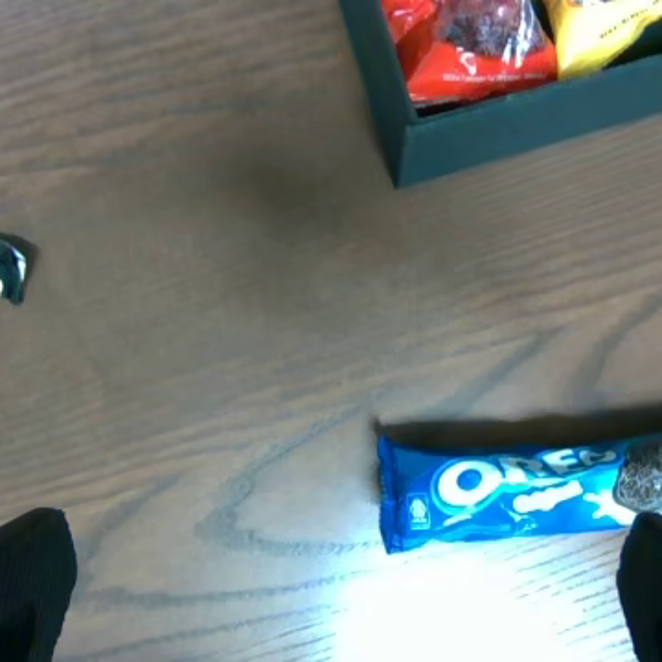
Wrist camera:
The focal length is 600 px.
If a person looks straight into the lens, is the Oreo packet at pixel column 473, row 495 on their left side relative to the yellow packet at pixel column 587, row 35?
no
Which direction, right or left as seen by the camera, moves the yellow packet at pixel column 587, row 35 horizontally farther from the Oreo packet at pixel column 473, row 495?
right
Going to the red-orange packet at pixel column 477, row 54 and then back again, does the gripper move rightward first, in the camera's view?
yes
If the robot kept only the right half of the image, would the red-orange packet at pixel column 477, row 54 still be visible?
yes
